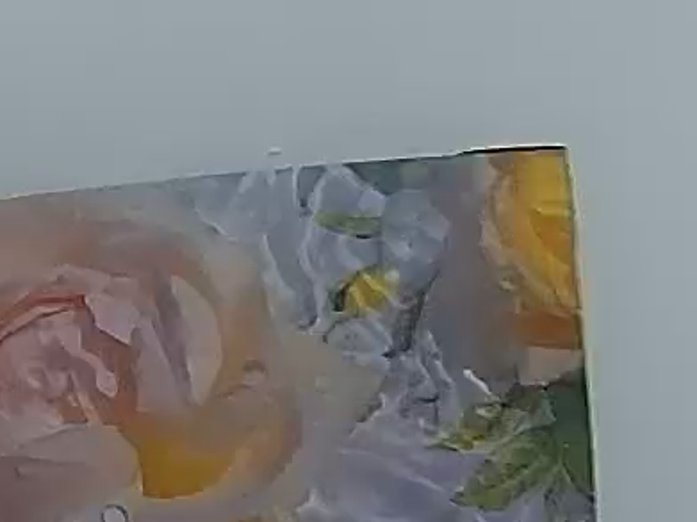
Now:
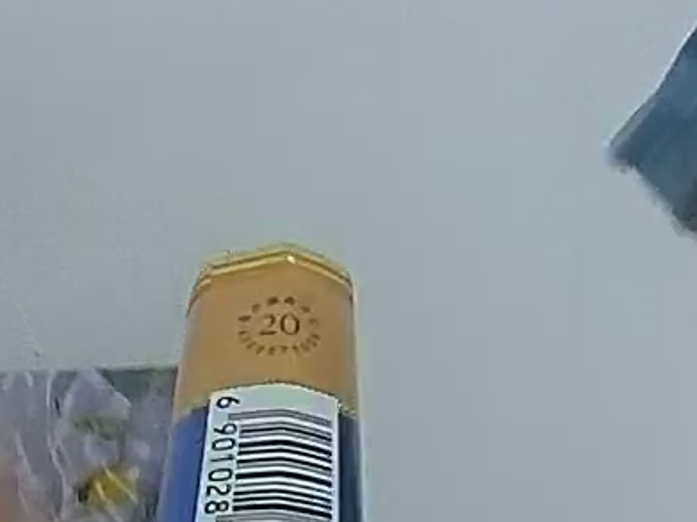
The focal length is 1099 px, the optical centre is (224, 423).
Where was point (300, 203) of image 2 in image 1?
out of view
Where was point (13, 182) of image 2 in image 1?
out of view
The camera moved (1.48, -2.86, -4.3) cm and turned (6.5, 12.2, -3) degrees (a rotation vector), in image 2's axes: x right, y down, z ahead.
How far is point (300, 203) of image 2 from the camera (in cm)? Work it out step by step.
In image 1: out of view, so can't triangulate
Estimated depth ≈ 50.3 cm
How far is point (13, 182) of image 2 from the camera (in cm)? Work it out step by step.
In image 1: out of view, so can't triangulate
Estimated depth ≈ 45.3 cm
